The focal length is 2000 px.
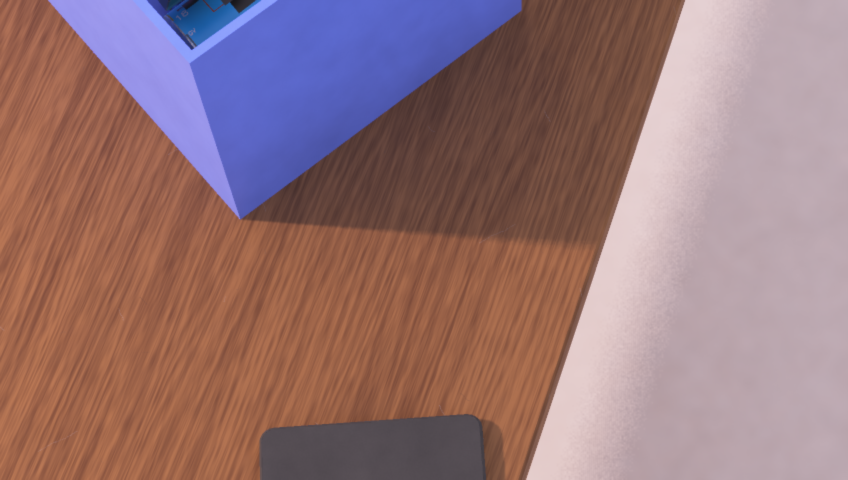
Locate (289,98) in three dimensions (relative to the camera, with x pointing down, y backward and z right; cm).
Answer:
(-9.4, -132.5, -8.9)

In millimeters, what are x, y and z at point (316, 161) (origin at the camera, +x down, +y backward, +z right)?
(-56, -1420, -76)

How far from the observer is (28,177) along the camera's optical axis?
4.692 ft

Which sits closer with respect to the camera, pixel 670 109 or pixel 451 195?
pixel 451 195

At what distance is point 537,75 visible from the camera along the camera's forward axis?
1442mm

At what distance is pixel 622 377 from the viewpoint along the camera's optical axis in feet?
7.39

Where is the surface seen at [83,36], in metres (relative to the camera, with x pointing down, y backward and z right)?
(-0.149, -1.464, -0.250)

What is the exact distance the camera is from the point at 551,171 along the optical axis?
1.41 m

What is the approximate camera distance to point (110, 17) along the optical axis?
132.7 centimetres

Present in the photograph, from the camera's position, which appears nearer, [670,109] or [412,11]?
[412,11]

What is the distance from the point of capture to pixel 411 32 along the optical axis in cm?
137.3

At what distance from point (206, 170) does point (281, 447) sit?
0.21m

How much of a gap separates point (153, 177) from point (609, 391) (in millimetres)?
939

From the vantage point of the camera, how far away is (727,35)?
2430mm

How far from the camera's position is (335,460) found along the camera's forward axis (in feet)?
4.33

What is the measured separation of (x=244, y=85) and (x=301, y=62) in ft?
0.16

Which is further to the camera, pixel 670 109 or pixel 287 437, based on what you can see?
pixel 670 109

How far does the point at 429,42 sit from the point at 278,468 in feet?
1.04

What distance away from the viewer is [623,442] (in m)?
2.22

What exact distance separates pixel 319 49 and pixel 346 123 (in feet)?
0.37

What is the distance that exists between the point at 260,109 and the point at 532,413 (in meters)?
0.27
